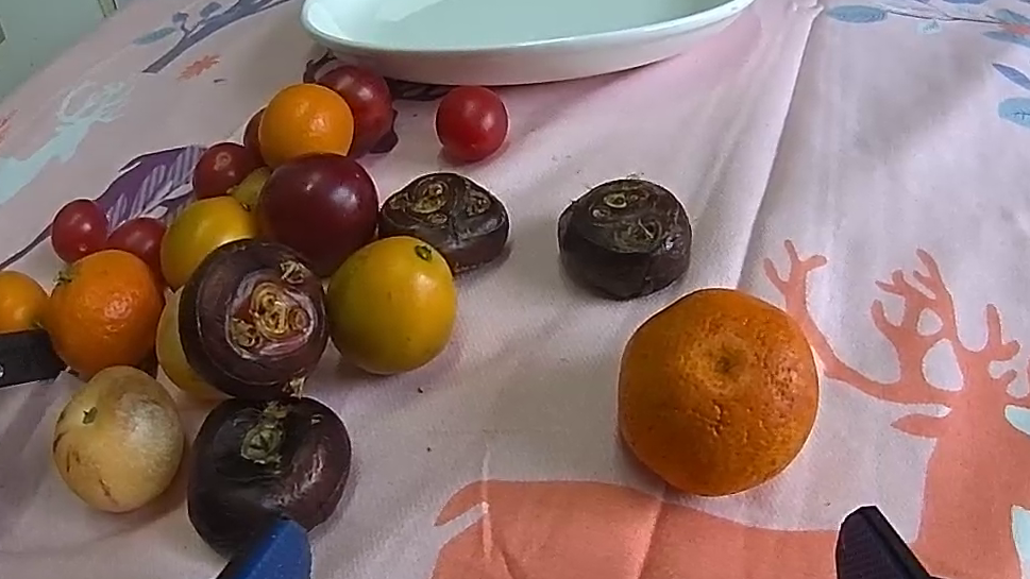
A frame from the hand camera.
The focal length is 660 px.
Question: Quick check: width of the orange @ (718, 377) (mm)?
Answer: Roughly 44 mm.

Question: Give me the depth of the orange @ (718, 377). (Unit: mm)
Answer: Roughly 131 mm.

